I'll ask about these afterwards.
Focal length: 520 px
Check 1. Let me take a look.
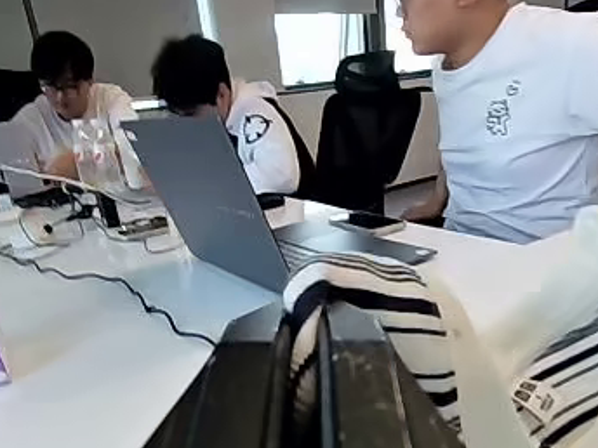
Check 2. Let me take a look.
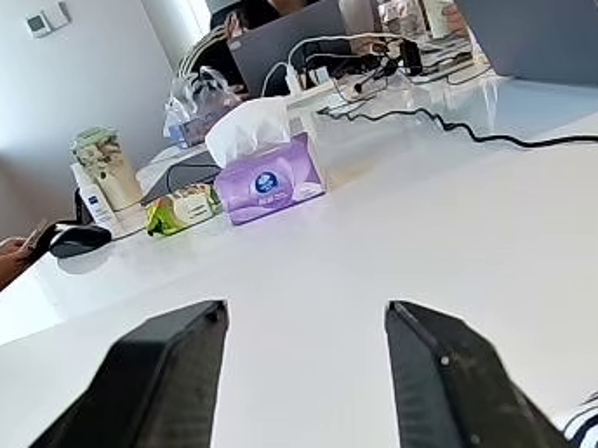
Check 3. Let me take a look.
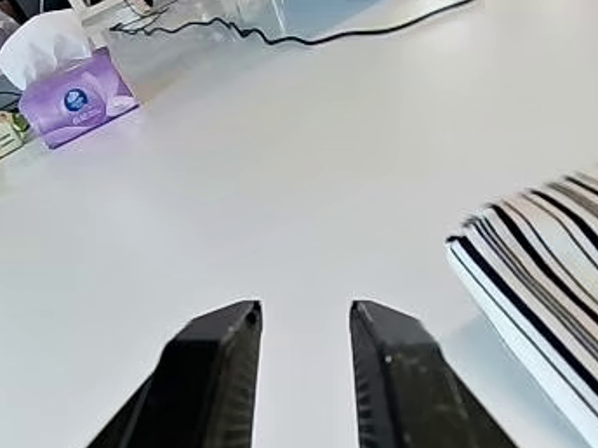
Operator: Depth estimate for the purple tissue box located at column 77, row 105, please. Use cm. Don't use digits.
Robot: Sixty-two centimetres
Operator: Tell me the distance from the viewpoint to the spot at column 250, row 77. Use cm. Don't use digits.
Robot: Fifty-six centimetres
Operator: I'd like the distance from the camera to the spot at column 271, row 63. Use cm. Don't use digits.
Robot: Fifty-seven centimetres
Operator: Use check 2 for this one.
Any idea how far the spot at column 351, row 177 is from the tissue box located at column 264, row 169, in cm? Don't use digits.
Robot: Eleven centimetres
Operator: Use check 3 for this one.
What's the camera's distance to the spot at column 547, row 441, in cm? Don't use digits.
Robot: Fifteen centimetres
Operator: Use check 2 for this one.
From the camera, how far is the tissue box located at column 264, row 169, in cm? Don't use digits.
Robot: Sixty-one centimetres
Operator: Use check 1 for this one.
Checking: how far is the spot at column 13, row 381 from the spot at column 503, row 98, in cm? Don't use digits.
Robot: Eighty-six centimetres
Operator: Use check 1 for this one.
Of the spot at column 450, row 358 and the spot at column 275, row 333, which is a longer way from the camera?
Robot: The spot at column 450, row 358
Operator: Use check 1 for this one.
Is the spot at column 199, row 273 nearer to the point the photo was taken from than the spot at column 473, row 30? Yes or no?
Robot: Yes
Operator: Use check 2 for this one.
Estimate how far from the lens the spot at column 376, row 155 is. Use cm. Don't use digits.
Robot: Seventy-one centimetres
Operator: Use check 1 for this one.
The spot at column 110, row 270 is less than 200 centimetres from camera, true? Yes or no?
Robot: Yes
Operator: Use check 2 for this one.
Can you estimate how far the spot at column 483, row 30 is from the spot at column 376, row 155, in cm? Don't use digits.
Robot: Twenty-five centimetres
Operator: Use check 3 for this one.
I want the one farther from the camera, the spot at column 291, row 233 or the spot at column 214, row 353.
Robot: The spot at column 291, row 233
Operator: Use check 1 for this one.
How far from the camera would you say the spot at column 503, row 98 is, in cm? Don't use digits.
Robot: Ninety-four centimetres
